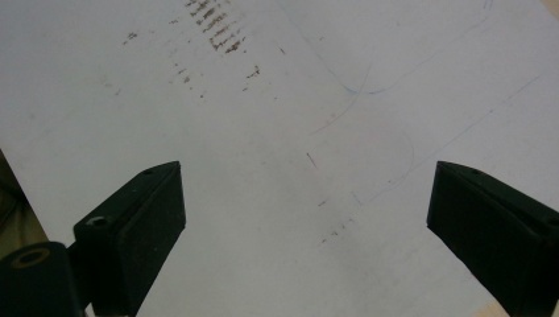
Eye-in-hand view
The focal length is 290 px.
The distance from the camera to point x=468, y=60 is 26.5 centimeters.
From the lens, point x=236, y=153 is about 26.2 centimeters away.
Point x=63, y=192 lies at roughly 26.4 centimeters from the camera.
